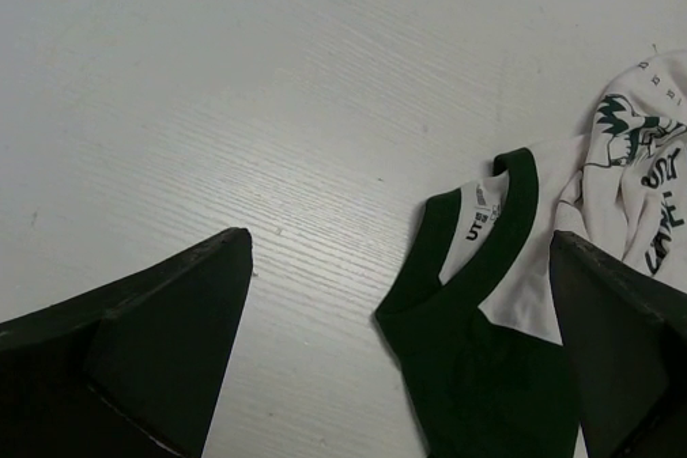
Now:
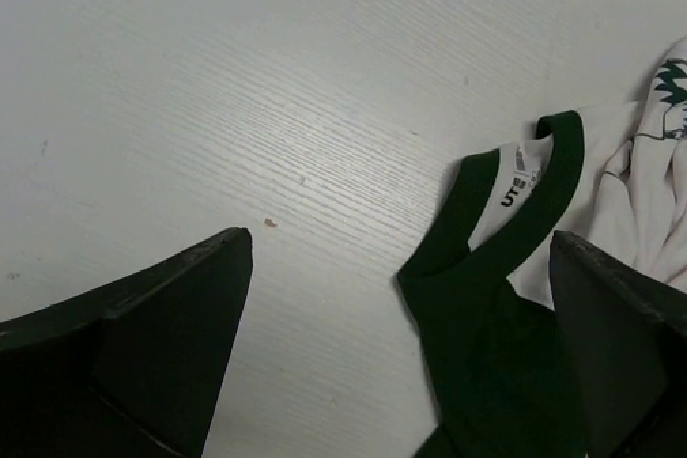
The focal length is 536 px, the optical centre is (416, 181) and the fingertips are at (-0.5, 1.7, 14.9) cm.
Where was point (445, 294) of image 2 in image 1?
[422, 327]
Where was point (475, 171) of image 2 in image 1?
[440, 210]
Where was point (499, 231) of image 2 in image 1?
[467, 263]
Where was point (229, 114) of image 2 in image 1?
[207, 175]
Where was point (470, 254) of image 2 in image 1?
[442, 287]
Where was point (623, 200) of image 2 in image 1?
[579, 225]
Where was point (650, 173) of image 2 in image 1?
[602, 198]
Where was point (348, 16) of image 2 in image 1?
[312, 79]
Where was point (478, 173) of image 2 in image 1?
[442, 211]
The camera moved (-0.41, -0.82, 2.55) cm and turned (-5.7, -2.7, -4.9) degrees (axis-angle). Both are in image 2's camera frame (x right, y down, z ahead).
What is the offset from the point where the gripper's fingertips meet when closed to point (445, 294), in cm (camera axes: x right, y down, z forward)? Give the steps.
Match in image 1: (422, 327)
Lens distortion: small
With the camera's turn undone = (422, 327) rotated by (5.7, 2.7, 4.9) degrees = (437, 272)
Parallax in y = 272 - 294 = -22 px
Pixels from centre = 272 - 181 = 91 px
Depth = (focal length * move down - pixels from centre * move ahead) / parallax = (536 * (-0.82) - 91 * 2.55) / (-22) = (-439.52 - 232.05) / (-22) = -671.57 / (-22) = 30.5 cm
Right of the camera = (x - centre x) * depth / focal length = (445 - 416) * 30.5 / 536 = 1.7 cm
Down from the camera = (y - centre y) * depth / focal length = (294 - 181) * 30.5 / 536 = 6.4 cm
From the fingertips = (right, down, depth) - fingertips = (1.7, 6.4, 30.5) - (-0.5, 1.7, 14.9) = (2.2, 4.7, 15.6) cm
Is that point where the fingertips would close? no
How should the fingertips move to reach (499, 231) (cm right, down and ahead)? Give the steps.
Match in image 1: (467, 263)
Lens distortion: small
With the camera's turn undone = (467, 263) rotated by (5.7, 2.7, 4.9) degrees = (487, 215)
Parallax in y = 215 - 231 = -16 px
Pixels from centre = 215 - 181 = 34 px
Depth = (focal length * move down - pixels from centre * move ahead) / parallax = (536 * (-0.82) - 34 * 2.55) / (-16) = (-439.52 - 86.7) / (-16) = -526.22 / (-16) = 32.9 cm
Right of the camera = (x - centre x) * depth / focal length = (499 - 416) * 32.9 / 536 = 5.1 cm
Down from the camera = (y - centre y) * depth / focal length = (231 - 181) * 32.9 / 536 = 3.1 cm
From the fingertips = (right, down, depth) - fingertips = (5.1, 3.1, 32.9) - (-0.5, 1.7, 14.9) = (5.6, 1.4, 18.0) cm
Is that point where the fingertips would close? no
